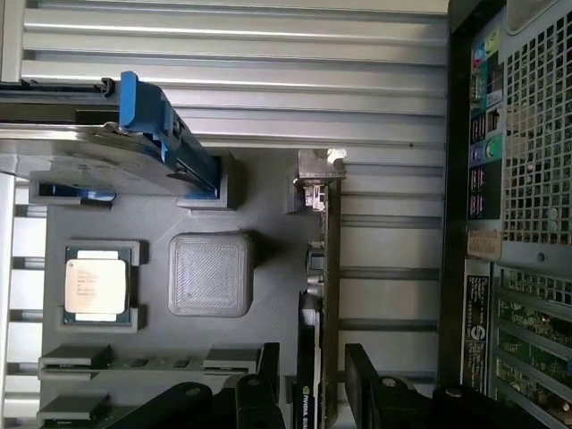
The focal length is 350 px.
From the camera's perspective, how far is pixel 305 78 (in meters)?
0.271

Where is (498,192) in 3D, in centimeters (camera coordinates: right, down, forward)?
(13.2, -1.6, 21.6)

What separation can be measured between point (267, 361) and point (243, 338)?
15.3 cm

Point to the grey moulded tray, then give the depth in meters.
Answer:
(268,206), 0.262 meters

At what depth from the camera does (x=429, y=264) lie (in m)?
0.269

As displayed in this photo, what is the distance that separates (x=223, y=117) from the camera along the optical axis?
0.269 metres

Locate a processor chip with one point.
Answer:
[96, 287]

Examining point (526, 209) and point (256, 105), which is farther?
point (256, 105)

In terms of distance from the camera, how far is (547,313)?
7.57 inches

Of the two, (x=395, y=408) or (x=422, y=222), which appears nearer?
(x=395, y=408)

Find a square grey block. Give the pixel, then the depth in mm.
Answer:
(211, 273), 120 mm

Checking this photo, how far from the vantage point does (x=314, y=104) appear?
0.271 m

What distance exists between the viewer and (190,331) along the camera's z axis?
0.845ft

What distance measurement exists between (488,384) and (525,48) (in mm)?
219

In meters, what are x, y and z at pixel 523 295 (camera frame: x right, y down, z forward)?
(0.150, 0.048, 0.219)

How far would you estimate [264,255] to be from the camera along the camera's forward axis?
0.854 feet

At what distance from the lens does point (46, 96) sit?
0.366ft

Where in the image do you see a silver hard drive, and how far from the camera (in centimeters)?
(80, 151), 13.0 centimeters

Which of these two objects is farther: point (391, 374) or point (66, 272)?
point (391, 374)

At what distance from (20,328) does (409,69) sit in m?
0.358

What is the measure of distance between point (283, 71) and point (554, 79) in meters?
0.172

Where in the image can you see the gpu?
(331,287)
